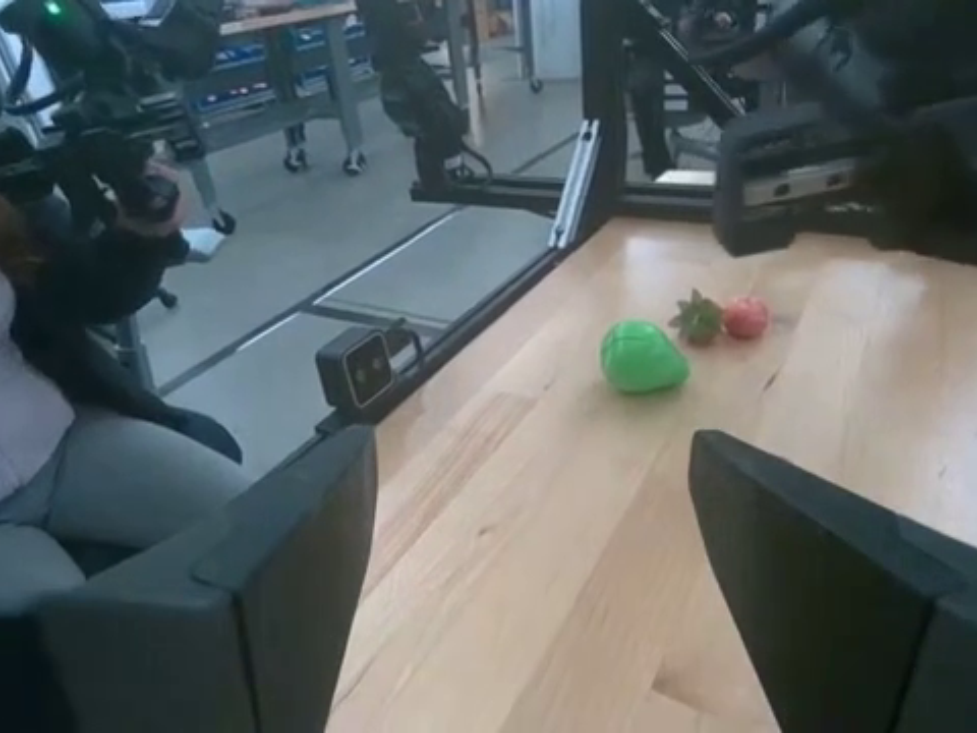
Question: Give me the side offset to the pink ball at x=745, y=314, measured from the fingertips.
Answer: right: 196 millimeters

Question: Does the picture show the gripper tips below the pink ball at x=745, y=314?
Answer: yes

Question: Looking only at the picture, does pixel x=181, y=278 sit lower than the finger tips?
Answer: no

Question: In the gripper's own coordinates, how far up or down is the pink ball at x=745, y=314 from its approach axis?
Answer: down: 87 millimeters

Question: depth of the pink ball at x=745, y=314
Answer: about 501 millimeters

